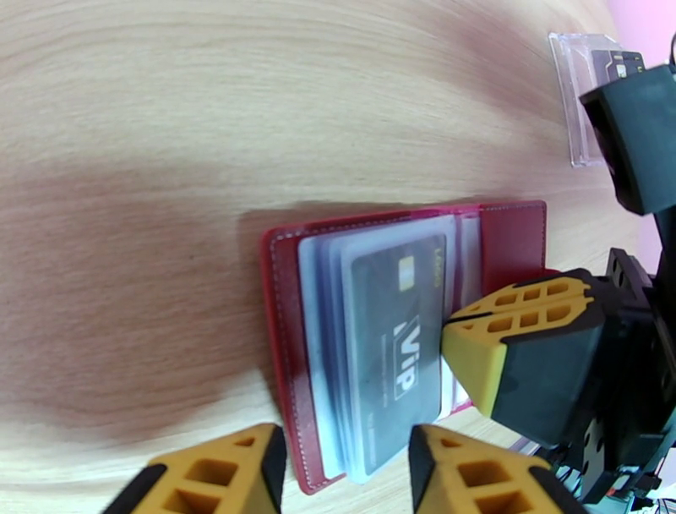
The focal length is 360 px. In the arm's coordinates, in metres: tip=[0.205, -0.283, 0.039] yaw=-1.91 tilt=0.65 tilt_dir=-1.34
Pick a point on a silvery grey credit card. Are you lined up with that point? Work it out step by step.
Silvery grey credit card: at (394, 339)
Spot straight below the gripper: (307, 401)
Error right in the picture ≈ 0.032 m
Error up in the picture ≈ 0.018 m
Picture right, in the arm's axes = (cos(yaw), sin(yaw)) = (cos(-1.91), sin(-1.91)) = (-0.333, -0.943)
Picture up, in the arm's axes = (-sin(yaw), cos(yaw)) = (0.943, -0.333)
Move = error right × picture right + error up × picture up = 0.032 × (-0.333, -0.943) + 0.018 × (0.943, -0.333) = (0.006, -0.036) m
New position = tip + move = (0.205, -0.283) + (0.006, -0.036) = (0.211, -0.319) m
Length of the move = √(0.006² + (-0.036)²) = 0.036 m
Lined up (within 0.02 m)? 0.036 ≥ 0.02, so no
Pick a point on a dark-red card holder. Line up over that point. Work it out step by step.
Dark-red card holder: at (508, 237)
Spot straight below the gripper: (307, 401)
Error right in the picture ≈ 0.108 m
Error up in the picture ≈ 0.051 m
Picture right, in the arm's axes = (cos(yaw), sin(yaw)) = (cos(-1.91), sin(-1.91)) = (-0.333, -0.943)
Picture up, in the arm's axes = (-sin(yaw), cos(yaw)) = (0.943, -0.333)
Move = error right × picture right + error up × picture up = 0.108 × (-0.333, -0.943) + 0.051 × (0.943, -0.333) = (0.012, -0.119) m
New position = tip + move = (0.205, -0.283) + (0.012, -0.119) = (0.217, -0.402) m
Length of the move = √(0.012² + (-0.119)²) = 0.120 m
Lined up before the move (within 0.02 m)? 0.120 ≥ 0.02, so no
